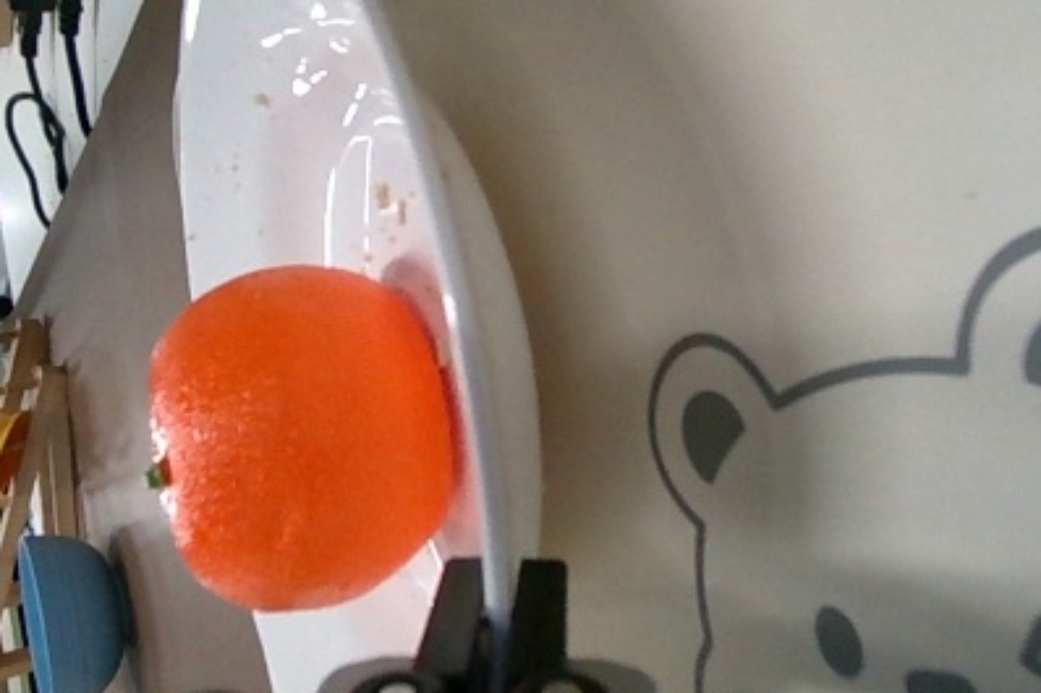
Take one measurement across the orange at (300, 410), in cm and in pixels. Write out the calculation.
Real size ≈ 6.7 cm
Edges: (289, 266), (316, 605)
Size in the image = √((316 − 289)² + (605 − 266)²) = 340 px
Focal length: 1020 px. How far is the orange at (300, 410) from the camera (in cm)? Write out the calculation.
Depth = focal length × real size / size in the image = 1020 × 6.7 / 340 = 20.1 cm
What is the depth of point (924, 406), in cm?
13.7
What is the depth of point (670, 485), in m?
0.184
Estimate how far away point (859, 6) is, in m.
0.139
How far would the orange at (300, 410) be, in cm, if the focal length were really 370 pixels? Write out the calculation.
Depth = focal length × real size / size in the image = 370 × 6.7 / 340 = 7.3 cm
